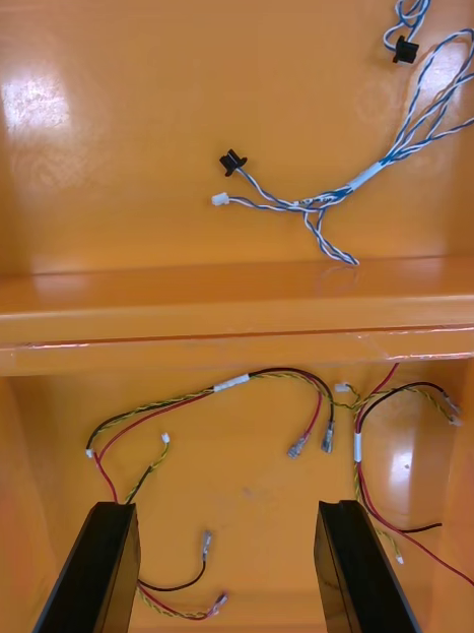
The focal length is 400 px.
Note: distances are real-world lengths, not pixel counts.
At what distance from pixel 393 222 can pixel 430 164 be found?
0.117 feet

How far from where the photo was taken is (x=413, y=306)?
18.1cm

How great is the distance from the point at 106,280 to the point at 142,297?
0.142 feet

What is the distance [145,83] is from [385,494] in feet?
1.003

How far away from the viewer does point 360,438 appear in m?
0.271

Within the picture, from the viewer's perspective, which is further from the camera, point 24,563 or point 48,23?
point 24,563

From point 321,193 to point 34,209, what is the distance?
6.46 inches

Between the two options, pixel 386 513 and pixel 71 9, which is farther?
pixel 386 513

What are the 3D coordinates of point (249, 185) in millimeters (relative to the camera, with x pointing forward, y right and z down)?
(224, 7, -73)

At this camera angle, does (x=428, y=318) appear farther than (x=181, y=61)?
No

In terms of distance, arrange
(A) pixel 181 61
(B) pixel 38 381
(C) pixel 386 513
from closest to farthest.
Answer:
(A) pixel 181 61, (B) pixel 38 381, (C) pixel 386 513

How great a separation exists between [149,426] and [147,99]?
19.9 centimetres

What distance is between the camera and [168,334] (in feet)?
0.602

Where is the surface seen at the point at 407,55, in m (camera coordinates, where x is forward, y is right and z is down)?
(0.194, 0.082, -0.126)

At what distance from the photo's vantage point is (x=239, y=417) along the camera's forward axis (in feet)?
0.882

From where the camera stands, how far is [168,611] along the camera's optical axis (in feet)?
1.063

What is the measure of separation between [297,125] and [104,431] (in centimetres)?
22.6

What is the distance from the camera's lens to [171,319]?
0.181 m

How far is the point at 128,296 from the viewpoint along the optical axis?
196mm

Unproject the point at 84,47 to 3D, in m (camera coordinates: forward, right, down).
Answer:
(0.201, -0.078, -0.137)

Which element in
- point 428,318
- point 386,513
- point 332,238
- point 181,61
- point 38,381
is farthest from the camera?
point 386,513

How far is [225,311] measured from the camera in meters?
0.180

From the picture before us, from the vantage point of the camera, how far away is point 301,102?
0.211 m
